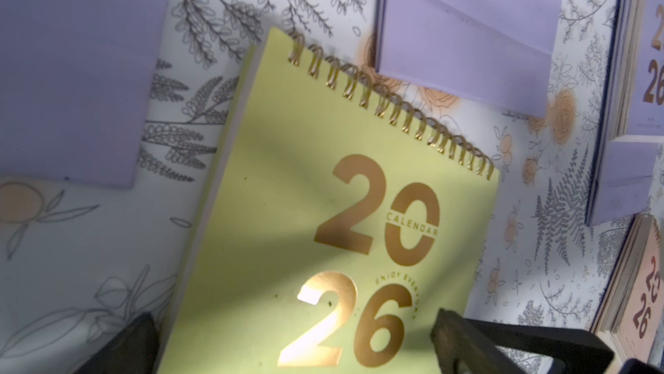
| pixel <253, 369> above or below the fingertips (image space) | below |
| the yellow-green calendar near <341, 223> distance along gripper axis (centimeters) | 3.0 |
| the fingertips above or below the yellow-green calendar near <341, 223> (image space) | below |
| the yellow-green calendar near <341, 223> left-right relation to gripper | right |
